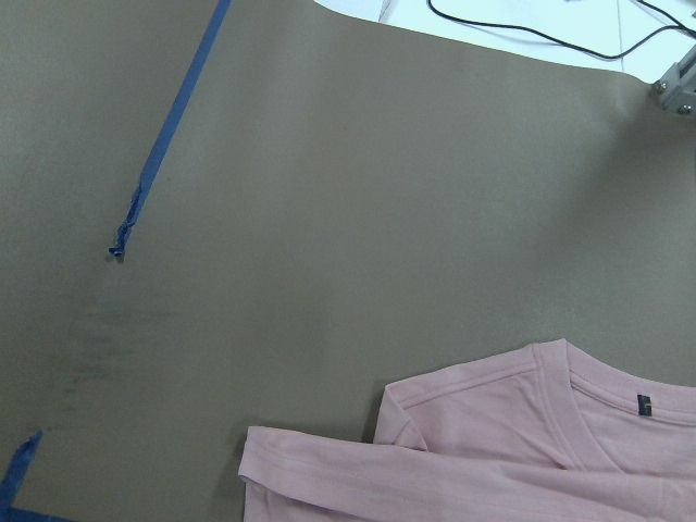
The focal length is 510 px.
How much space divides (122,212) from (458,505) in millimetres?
263

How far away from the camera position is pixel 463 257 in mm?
337

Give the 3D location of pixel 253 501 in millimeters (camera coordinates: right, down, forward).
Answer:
(-49, 123, 262)

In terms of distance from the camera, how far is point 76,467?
0.259 metres

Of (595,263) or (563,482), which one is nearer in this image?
(563,482)

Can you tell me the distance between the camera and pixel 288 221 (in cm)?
33.3

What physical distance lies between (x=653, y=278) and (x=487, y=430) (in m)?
0.165

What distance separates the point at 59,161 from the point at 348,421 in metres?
0.249

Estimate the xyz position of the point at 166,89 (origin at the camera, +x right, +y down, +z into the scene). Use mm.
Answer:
(-131, -126, 365)

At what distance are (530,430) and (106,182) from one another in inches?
11.98

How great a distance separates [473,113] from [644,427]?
0.245 metres

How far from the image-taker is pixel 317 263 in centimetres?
32.2

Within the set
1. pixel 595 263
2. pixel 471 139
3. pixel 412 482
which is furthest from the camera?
pixel 471 139

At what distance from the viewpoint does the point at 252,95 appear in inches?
14.64

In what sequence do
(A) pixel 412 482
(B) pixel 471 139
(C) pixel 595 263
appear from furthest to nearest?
(B) pixel 471 139 > (C) pixel 595 263 > (A) pixel 412 482

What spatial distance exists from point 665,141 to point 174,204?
14.81 inches

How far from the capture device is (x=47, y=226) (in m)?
0.311

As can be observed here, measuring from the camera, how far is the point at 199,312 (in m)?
0.300

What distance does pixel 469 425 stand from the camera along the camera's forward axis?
0.950ft

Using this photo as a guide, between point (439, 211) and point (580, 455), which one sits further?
point (439, 211)

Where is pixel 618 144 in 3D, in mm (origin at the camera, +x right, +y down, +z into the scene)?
(210, -94, 394)

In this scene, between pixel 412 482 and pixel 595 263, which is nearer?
pixel 412 482

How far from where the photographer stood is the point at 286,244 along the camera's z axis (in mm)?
325
